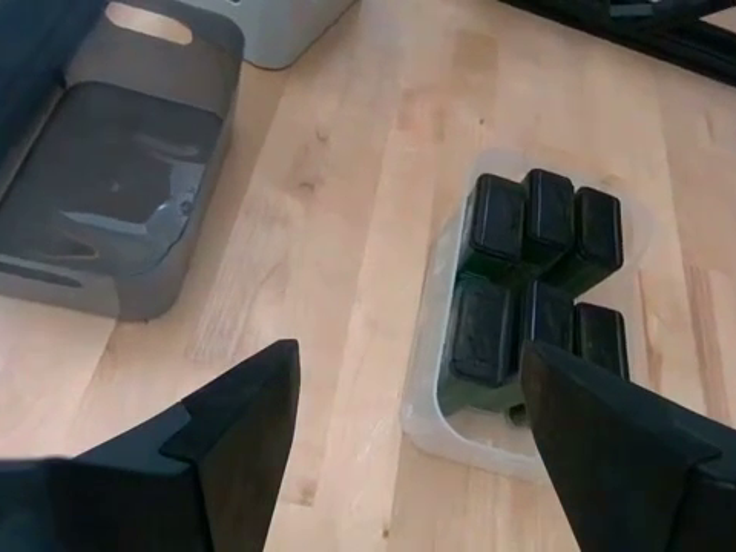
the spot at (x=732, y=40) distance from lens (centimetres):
59.5
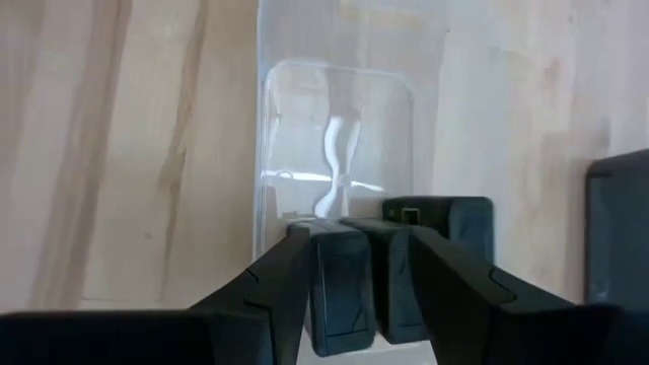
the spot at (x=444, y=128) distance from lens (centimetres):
27.2
